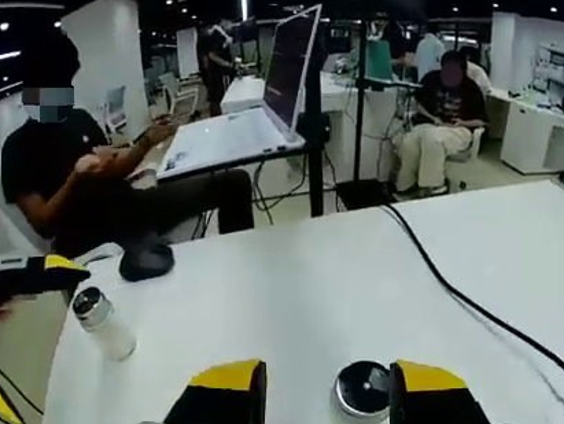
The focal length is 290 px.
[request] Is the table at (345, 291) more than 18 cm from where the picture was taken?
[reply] Yes
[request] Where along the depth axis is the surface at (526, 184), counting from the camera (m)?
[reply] 0.571 m
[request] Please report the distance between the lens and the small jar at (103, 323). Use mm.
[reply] 255 mm
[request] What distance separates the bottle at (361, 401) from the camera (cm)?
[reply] 15.3 cm
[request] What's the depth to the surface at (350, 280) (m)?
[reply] 0.368 m
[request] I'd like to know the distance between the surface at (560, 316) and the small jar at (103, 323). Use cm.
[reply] 57.9 cm
